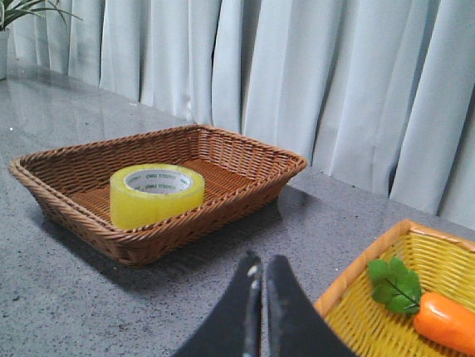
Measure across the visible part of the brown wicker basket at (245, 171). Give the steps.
Actual span ≈ 32.0 cm
Edges: (47, 216), (298, 171)
Span in the image = √((298 − 47)² + (216 − 171)²) = 255 px
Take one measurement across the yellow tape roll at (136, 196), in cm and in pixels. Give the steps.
Actual span ≈ 10.9 cm
Edges: (110, 202), (203, 179)
Span in the image = √((203 − 110)² + (202 − 179)²) = 96 px
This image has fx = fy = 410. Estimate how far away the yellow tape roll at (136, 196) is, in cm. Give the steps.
Distance = focal length × actual span / span in the image = 410 × 10.9 / 96 = 46.6 cm
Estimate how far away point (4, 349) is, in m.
0.317
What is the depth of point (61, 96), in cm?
102.3
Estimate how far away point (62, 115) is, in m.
0.887
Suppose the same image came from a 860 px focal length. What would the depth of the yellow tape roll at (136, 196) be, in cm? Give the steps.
Distance = focal length × actual span / span in the image = 860 × 10.9 / 96 = 97.6 cm
